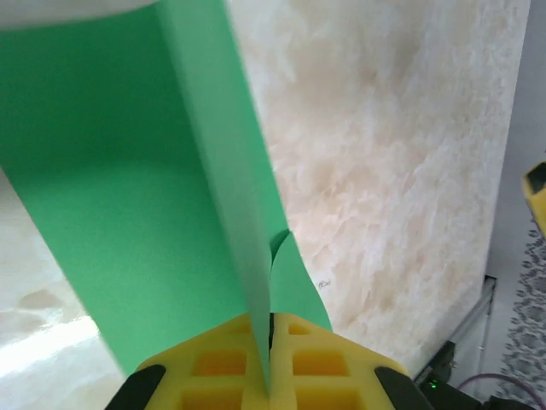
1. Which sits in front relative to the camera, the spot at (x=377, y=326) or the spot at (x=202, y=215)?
The spot at (x=202, y=215)
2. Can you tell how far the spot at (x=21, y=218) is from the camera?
0.115 m
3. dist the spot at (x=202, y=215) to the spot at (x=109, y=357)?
0.074 m
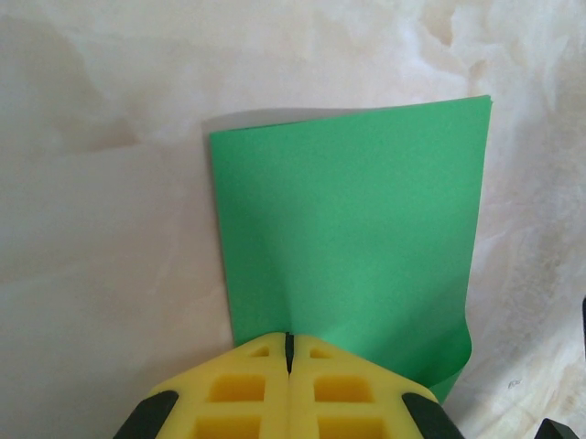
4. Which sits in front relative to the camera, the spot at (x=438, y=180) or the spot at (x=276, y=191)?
The spot at (x=276, y=191)
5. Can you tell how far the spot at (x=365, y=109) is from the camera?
0.089 m
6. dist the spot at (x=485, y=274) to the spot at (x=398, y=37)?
0.101 m
